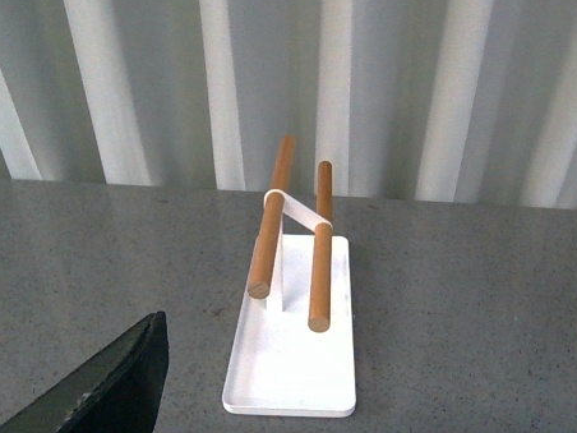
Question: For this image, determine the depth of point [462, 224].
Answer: 65.2 centimeters

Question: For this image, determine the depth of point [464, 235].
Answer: 62.8 centimeters

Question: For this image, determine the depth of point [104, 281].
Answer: 55.0 centimeters

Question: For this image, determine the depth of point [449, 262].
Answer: 57.8 centimeters

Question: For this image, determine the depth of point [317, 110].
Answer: 67.1 centimeters

